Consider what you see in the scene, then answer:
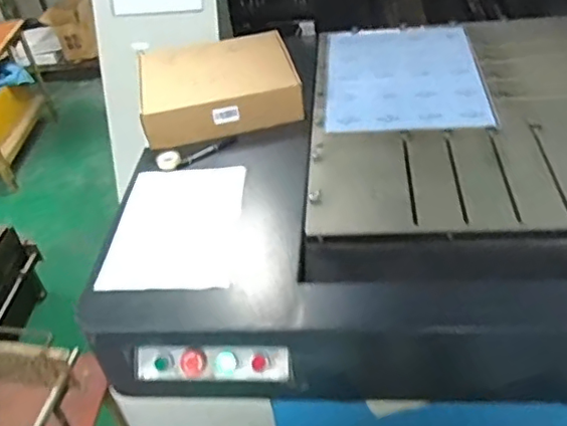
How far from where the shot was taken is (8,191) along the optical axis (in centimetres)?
244.0

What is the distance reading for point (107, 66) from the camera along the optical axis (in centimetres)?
142.1

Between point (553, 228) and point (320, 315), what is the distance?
15.10 inches

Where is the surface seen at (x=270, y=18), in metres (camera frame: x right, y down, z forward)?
(-0.034, -0.525, 1.589)

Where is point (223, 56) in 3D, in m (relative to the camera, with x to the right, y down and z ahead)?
(-0.127, -0.332, 1.251)

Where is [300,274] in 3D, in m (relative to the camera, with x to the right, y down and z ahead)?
(0.025, 0.093, 0.890)

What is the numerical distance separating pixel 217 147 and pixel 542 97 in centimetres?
63.3

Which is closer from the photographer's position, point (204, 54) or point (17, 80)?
point (204, 54)

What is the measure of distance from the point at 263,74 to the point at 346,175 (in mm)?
301

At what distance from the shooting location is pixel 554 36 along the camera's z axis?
52.11 inches

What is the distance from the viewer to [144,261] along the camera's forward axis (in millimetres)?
932

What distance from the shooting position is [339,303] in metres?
0.87

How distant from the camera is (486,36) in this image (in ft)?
4.51

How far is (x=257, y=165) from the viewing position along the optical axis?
43.66 inches

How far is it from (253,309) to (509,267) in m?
0.39

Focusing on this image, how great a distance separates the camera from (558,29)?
4.442 ft

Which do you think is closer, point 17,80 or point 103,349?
point 103,349

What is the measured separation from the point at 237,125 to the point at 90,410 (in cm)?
62.3

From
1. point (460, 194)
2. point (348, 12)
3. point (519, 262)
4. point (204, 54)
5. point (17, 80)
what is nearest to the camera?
point (519, 262)

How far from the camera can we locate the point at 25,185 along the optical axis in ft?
8.21

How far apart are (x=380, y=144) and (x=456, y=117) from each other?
17.2cm

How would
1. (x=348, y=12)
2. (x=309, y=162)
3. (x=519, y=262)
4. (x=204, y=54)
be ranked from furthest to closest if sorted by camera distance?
(x=348, y=12), (x=204, y=54), (x=309, y=162), (x=519, y=262)

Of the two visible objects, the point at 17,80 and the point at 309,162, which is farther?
the point at 17,80
